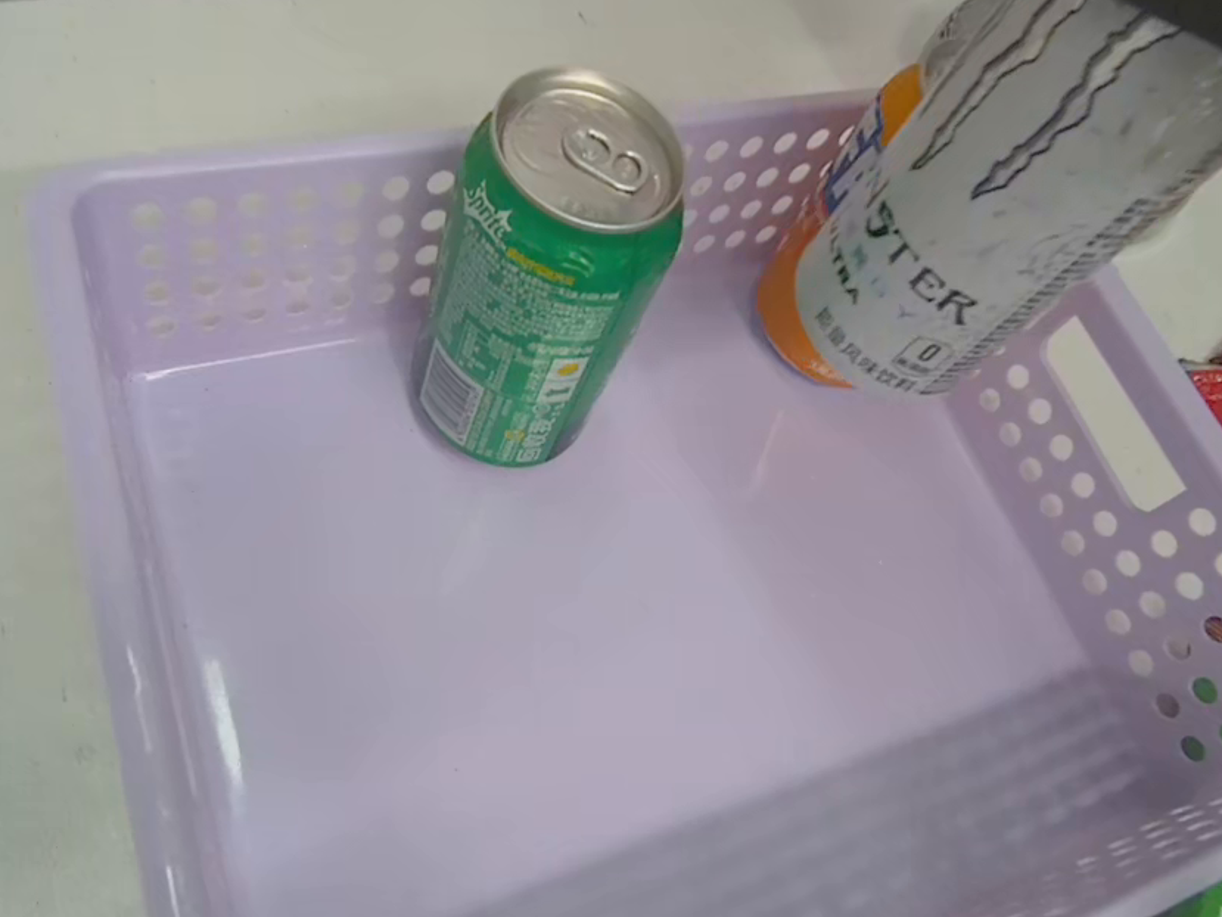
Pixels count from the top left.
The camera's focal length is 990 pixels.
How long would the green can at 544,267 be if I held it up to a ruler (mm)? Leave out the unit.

123

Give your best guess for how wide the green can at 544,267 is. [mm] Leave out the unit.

60

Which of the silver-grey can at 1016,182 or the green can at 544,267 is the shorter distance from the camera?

silver-grey can

